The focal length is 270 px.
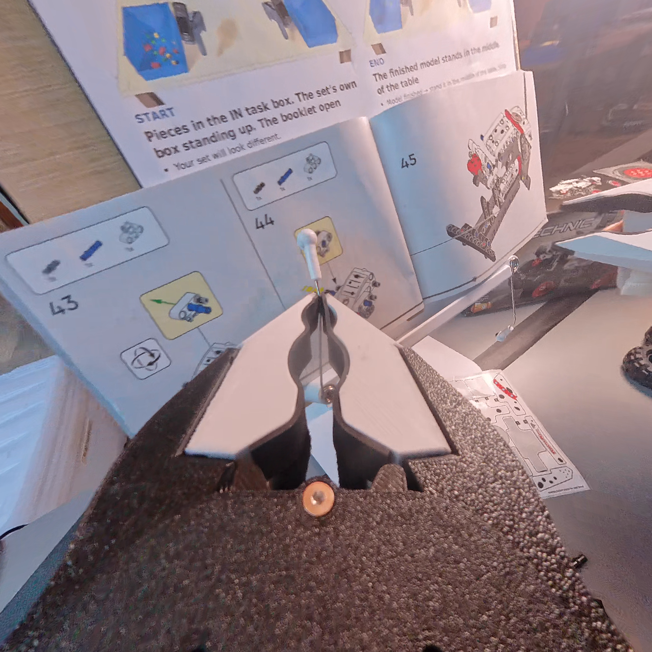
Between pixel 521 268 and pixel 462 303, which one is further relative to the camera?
pixel 521 268

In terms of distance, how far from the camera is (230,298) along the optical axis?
142 millimetres

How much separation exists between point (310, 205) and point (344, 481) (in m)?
0.256

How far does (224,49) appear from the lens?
128mm

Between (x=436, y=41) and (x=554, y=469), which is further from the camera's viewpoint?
(x=554, y=469)

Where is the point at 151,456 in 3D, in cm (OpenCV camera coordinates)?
(-4.0, 3.0, 6.3)

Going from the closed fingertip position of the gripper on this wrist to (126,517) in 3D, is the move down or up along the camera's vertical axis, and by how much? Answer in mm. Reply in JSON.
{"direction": "down", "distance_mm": 51}

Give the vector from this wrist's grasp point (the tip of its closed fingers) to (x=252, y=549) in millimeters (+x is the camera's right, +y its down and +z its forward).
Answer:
(-12, 52, -107)

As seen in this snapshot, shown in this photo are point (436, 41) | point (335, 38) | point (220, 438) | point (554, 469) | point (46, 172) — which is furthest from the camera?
point (554, 469)

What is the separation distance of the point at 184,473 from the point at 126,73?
157 mm

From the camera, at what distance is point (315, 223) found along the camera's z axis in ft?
0.502

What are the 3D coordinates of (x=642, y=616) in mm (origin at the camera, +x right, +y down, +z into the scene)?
(221, 203, 191)

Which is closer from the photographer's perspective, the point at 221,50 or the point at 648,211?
the point at 221,50

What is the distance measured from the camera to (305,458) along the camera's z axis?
296 millimetres

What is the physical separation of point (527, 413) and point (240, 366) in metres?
0.336

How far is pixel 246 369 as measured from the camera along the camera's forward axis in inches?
3.45

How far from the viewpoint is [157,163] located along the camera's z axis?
0.123m

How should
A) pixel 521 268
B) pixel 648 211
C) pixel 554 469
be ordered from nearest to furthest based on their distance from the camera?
pixel 648 211
pixel 554 469
pixel 521 268

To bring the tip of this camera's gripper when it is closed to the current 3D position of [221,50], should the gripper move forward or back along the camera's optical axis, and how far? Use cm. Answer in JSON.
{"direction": "back", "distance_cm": 2.5}

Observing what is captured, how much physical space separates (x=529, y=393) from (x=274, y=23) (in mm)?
390

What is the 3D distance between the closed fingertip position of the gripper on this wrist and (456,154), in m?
0.135

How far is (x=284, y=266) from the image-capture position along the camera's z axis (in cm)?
15.1

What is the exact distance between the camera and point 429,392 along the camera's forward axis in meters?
0.080

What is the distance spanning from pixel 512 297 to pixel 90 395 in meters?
1.241

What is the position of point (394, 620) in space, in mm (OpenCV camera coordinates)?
(10, 42, 39)

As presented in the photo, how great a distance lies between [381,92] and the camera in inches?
6.56

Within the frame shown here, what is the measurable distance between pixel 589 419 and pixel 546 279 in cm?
18.9
